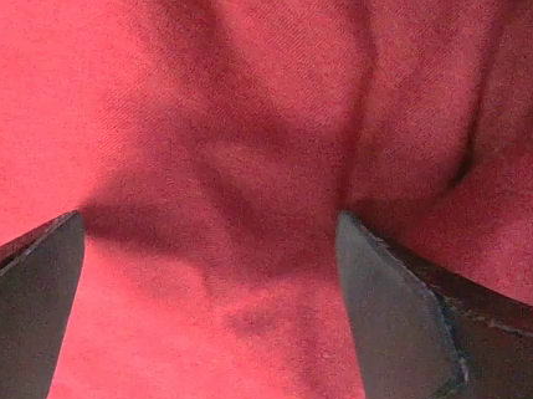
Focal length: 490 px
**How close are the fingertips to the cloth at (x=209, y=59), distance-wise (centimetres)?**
approximately 5.1 cm

